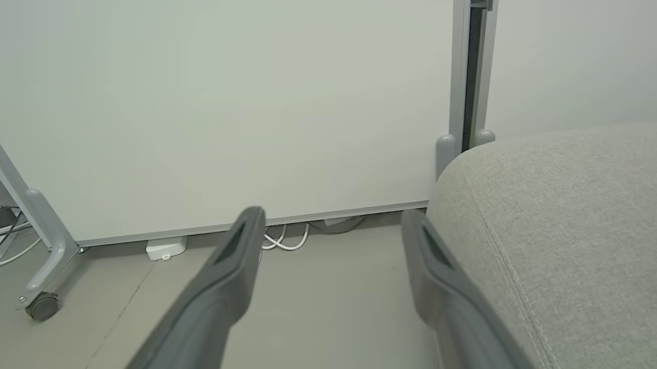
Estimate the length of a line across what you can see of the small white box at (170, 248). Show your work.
Physical span ≈ 9.6 cm
Edge pixels: (146, 251), (185, 247)
Apparent span = √((185 - 146)² + (251 - 247)²) = 39 px
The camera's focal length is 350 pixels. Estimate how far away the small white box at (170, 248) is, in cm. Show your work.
Depth = focal length × physical span / apparent span = 350 × 9.6 / 39 = 86.2 cm
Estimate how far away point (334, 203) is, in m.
0.820
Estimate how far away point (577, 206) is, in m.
0.300
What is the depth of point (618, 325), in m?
0.210
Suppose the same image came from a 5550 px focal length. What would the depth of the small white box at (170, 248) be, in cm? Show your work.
Depth = focal length × physical span / apparent span = 5550 × 9.6 / 39 = 1366.2 cm
